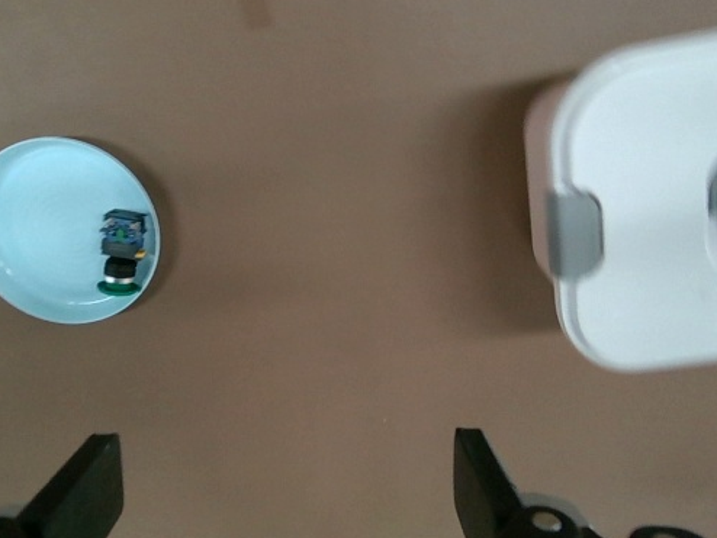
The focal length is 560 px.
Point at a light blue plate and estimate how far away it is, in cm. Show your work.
Position in the image: (39, 199)
Endpoints: (61, 138), (61, 322)
Size in the image = 322 - 138 = 184 px
True size ≈ 18.3 cm
Depth = focal length * true size / size in the image = 560 * 18.3 / 184 = 55.7 cm
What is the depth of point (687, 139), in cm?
37.9
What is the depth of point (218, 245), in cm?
55.6
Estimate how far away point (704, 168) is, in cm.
38.3
